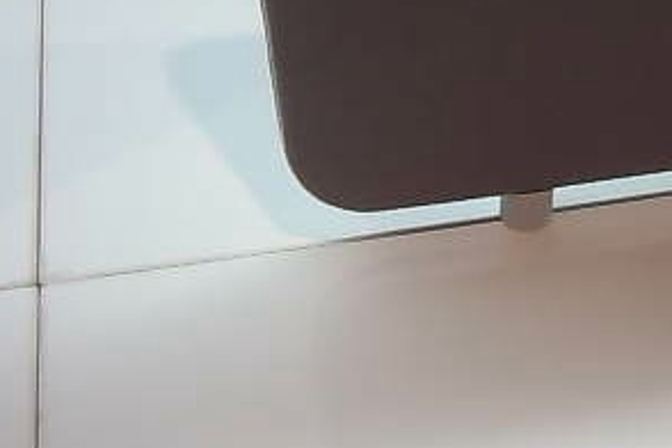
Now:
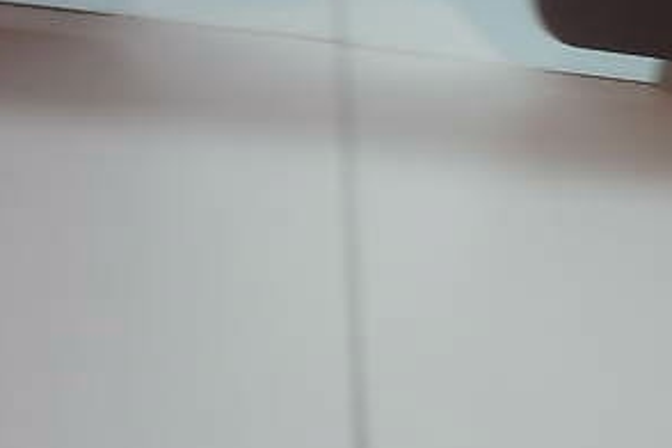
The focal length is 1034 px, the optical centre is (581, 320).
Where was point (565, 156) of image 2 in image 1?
[383, 432]
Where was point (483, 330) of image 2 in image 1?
out of view
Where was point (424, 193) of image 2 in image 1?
out of view
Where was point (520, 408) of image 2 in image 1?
out of view
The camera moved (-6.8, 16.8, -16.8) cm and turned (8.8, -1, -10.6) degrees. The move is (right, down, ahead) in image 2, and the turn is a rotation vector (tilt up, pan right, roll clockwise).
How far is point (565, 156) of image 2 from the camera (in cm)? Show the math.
In image 1: (383, 432)
Lens distortion: small
Corrected for the turn = (383, 432) rotated by (-8.8, 1, 10.6) degrees = (364, 557)
Parallax in y = 557 - 156 = 401 px
Pixels from centre = 557 - 320 = 237 px
Depth = (focal length × move down - pixels from centre × move ahead) / parallax = (1034 × 16.8 - 237 × (-16.8)) / 401 = (17371.2 - (-3981.6)) / 401 = 21352.8 / 401 = 53.2 cm
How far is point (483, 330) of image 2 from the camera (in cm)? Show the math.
In image 1: out of view, so can't triangulate
Depth by eye ≈ 39.7 cm
